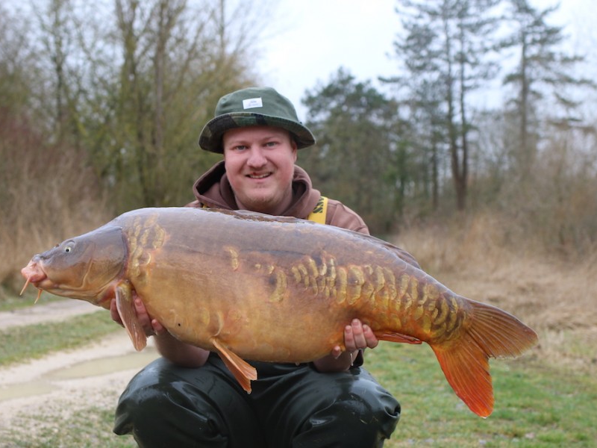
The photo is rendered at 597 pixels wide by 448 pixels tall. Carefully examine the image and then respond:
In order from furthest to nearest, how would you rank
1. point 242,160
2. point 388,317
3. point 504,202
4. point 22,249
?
1. point 504,202
2. point 22,249
3. point 242,160
4. point 388,317

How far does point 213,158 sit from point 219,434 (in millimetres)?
15795

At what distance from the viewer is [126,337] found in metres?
6.74

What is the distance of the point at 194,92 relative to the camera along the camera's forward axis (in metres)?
17.2

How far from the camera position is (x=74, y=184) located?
42.0 ft

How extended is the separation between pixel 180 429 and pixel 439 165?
27.6 m

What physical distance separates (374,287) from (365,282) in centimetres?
3

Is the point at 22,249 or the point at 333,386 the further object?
the point at 22,249

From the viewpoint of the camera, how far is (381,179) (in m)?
29.4

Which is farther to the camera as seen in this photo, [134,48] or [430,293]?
[134,48]

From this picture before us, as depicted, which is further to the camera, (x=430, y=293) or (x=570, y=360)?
(x=570, y=360)

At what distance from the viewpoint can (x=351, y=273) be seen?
2.06 meters

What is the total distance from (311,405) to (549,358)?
4.58 meters

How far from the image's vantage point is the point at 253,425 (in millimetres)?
2555

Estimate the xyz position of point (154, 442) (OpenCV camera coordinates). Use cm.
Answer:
(-52, 79, 239)

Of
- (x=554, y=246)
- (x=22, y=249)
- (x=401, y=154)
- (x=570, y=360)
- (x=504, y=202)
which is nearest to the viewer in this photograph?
(x=570, y=360)

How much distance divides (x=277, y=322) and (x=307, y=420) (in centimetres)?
60

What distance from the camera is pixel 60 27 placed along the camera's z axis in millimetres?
16875

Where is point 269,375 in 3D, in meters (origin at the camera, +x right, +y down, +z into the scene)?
(-0.11, 0.59, 2.57)

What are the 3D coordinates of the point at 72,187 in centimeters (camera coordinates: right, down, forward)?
(-427, -70, 1248)

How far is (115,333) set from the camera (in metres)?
6.93

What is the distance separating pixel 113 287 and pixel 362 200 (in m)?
27.2

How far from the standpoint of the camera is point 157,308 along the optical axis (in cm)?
197
